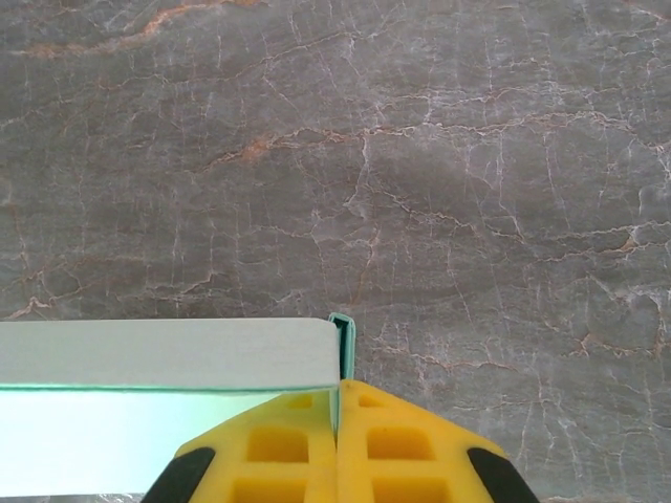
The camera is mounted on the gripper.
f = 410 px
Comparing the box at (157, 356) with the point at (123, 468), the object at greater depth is the point at (123, 468).
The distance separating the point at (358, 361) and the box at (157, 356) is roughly 13.1 cm.
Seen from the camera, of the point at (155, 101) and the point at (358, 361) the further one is the point at (155, 101).
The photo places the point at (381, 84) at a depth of 22.7 cm.
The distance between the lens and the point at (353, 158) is 22.1 cm.
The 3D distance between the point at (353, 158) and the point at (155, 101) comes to 12.7 cm.
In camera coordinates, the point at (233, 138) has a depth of 23.2 cm.
